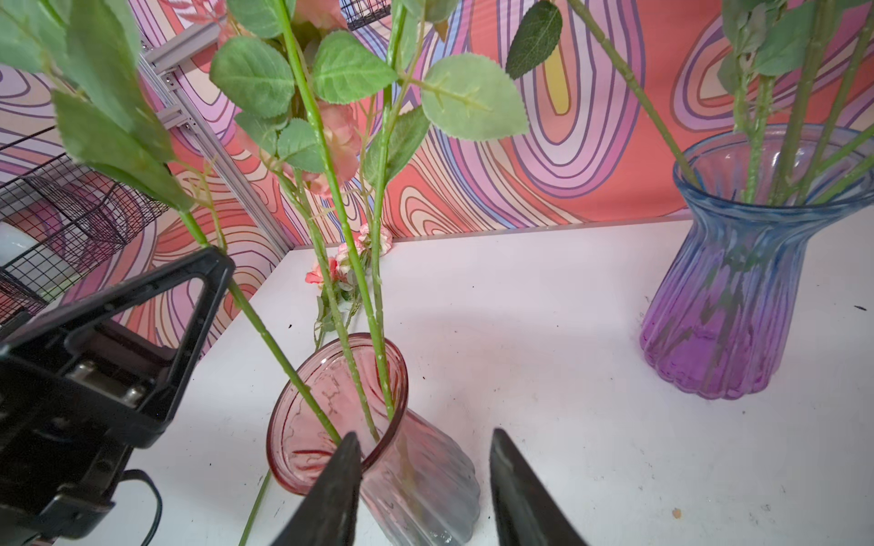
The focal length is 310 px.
[INFO] remaining stroke from the fingertips to the purple vase at column 717, row 319: 15.0 cm
[INFO] the purple vase at column 717, row 319 lateral offset from the gripper axis: right: 25.6 cm
